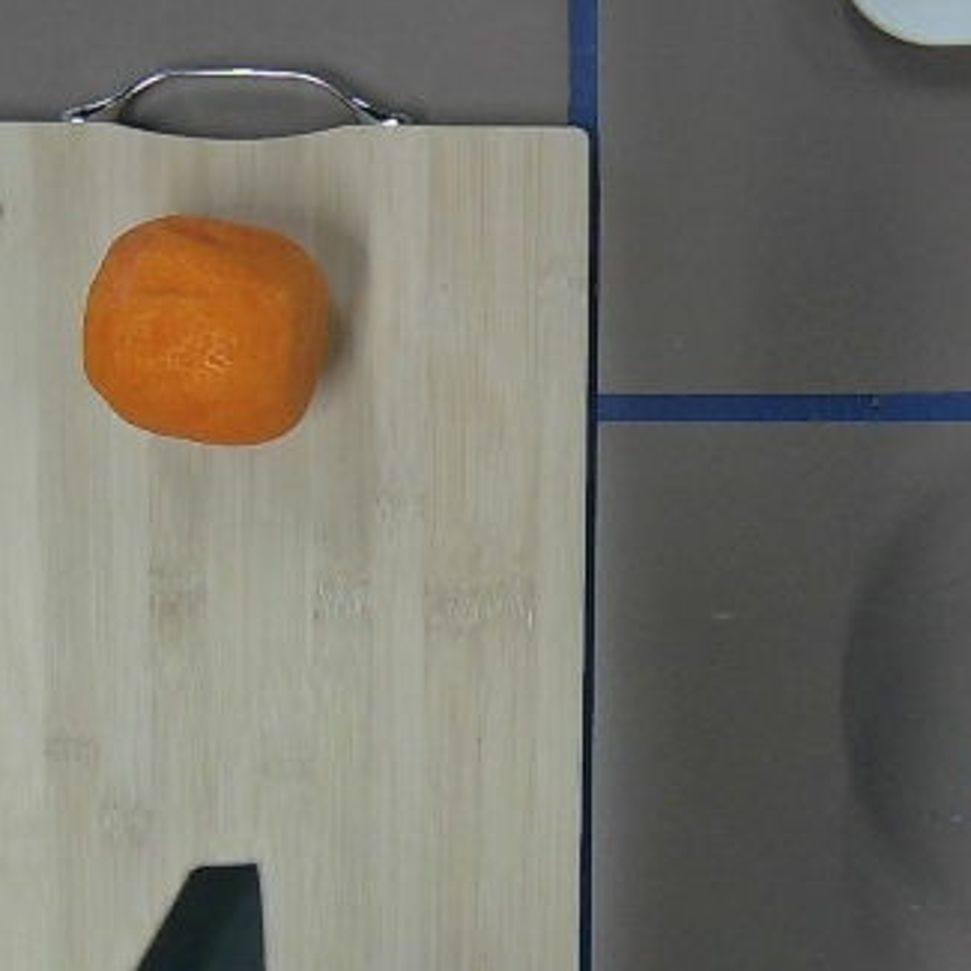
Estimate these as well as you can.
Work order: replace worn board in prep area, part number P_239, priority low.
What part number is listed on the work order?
P_239
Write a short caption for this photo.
A piece of fruit rests on a wooden board with a metal handle, seen from above.
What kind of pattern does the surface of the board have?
It has a light wood grain with straight lines running up and down and a few darker marks.
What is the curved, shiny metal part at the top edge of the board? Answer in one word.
Handle
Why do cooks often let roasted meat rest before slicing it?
Resting helps the meat keep more of its juices when it is cut.
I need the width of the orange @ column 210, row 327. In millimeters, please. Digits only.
76
